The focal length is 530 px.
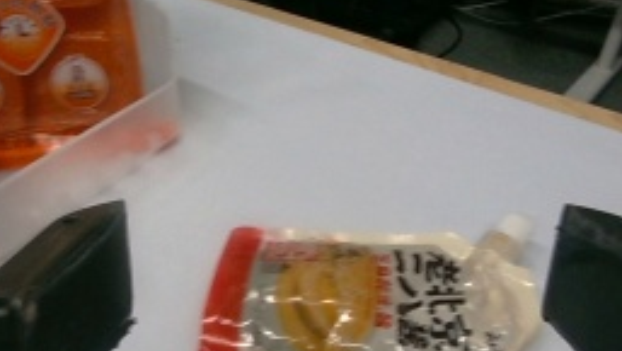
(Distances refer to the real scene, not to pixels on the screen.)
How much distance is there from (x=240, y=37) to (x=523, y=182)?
29.9 cm

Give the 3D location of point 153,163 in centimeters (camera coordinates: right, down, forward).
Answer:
(-11.1, -0.8, 36.8)

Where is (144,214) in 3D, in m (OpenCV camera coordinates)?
(-0.106, 0.025, 0.330)

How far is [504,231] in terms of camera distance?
0.279m

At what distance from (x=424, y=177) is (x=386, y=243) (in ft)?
0.226

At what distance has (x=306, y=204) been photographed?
13.06 inches

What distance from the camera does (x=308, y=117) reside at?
40.4cm

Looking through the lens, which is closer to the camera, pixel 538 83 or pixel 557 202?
pixel 557 202

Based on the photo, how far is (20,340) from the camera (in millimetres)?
60

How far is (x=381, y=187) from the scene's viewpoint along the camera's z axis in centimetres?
34.1

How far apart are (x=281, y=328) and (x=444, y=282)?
8.8 cm

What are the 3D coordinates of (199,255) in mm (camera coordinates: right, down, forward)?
(-65, 47, 301)

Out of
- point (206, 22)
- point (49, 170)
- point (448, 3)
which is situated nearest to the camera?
point (49, 170)

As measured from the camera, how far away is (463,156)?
362 mm

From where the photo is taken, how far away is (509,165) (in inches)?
13.88

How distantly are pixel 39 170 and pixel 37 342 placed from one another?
0.260 m

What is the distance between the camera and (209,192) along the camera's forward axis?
1.124ft

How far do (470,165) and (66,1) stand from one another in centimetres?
28.5

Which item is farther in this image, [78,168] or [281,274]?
[78,168]

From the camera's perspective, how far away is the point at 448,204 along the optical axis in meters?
0.327

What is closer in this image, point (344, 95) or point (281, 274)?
point (281, 274)

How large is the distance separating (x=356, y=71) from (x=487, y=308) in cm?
25.5

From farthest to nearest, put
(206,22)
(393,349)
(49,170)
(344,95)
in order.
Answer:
(206,22) → (344,95) → (49,170) → (393,349)
